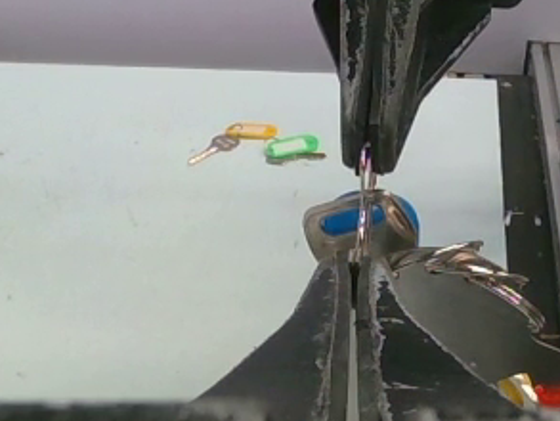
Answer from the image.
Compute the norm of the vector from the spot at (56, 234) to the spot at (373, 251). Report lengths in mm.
516 mm.
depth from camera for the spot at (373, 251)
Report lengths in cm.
15.7 cm.
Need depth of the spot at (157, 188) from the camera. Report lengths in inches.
26.4 in.
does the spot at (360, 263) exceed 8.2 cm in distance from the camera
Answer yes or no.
Yes.
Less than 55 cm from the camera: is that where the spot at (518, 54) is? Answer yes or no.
No.
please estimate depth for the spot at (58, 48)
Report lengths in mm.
952 mm.
